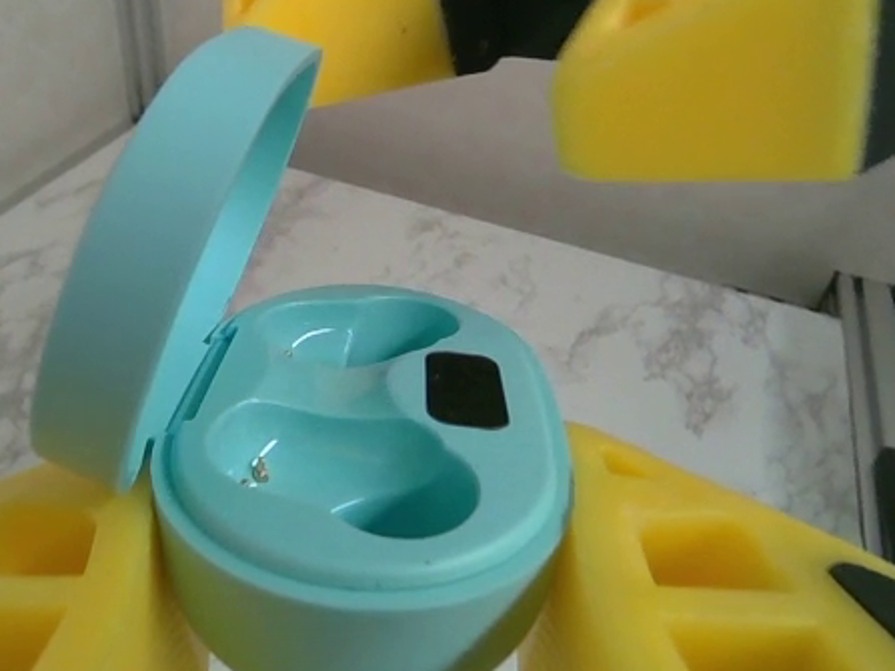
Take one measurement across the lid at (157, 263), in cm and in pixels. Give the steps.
Actual size ≈ 4.3 cm
Edge pixels: (70, 469), (257, 31)
Size in the image = sqrt((257 - 70)^2 + (469 - 31)^2) = 476 px
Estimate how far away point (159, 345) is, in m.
0.061
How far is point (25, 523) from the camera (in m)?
0.066
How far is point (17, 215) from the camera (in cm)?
70.8
